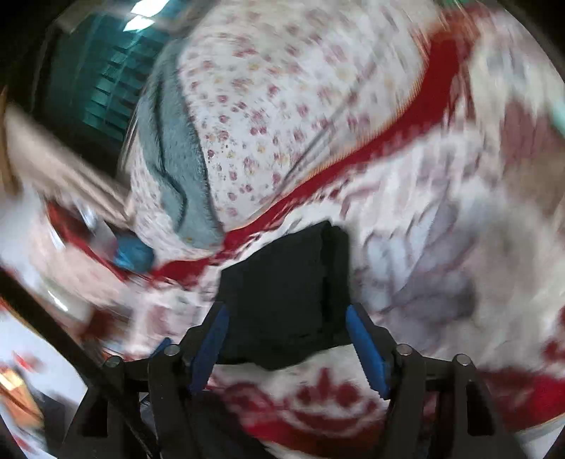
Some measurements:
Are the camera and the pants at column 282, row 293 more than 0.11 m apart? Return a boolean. True
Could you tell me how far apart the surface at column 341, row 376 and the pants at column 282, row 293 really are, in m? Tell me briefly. Straight line: 0.099 m.
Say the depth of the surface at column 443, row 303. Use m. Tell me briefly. 0.135 m from the camera.
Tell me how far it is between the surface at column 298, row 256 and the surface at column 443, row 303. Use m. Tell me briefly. Close to 0.141 m.
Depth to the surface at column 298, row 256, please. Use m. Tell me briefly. Around 0.213 m.
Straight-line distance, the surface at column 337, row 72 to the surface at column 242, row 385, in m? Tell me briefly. Estimated: 0.588 m.
